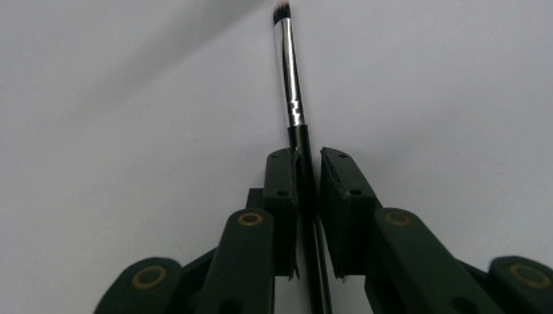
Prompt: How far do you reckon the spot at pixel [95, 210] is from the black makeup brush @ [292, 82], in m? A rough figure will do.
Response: 0.09m.

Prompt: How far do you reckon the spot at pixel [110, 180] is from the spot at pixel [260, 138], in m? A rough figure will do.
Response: 0.06m.

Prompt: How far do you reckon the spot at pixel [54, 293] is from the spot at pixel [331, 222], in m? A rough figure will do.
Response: 0.11m.

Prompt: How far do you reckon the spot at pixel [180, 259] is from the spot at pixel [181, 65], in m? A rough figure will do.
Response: 0.08m.

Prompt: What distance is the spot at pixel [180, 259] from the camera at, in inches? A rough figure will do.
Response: 4in.

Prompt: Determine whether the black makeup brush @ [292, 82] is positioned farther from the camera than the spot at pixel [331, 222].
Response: Yes.

